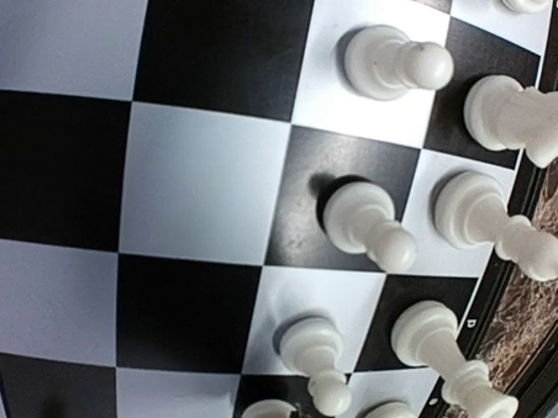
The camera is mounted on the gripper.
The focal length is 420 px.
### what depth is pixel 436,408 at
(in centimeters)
About 12.8 cm

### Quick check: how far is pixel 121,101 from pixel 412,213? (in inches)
About 2.7 in

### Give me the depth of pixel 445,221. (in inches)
About 3.7 in

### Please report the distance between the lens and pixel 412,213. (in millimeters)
About 98 mm

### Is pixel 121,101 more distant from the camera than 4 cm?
Yes

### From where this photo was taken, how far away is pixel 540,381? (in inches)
About 6.7 in

